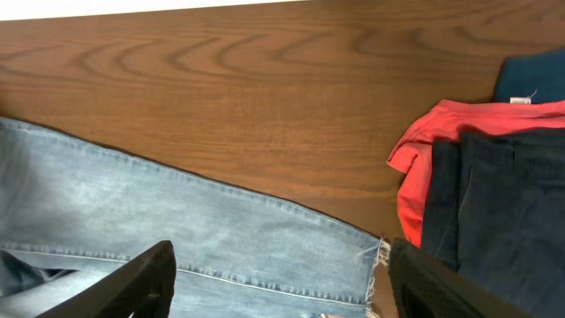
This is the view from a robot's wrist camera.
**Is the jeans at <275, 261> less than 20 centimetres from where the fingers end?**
No.

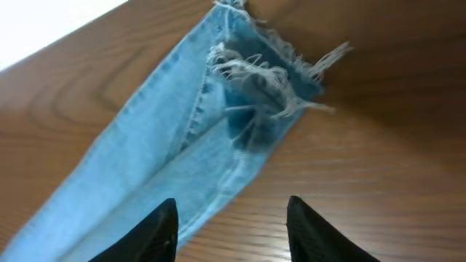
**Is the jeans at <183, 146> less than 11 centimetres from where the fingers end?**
No.

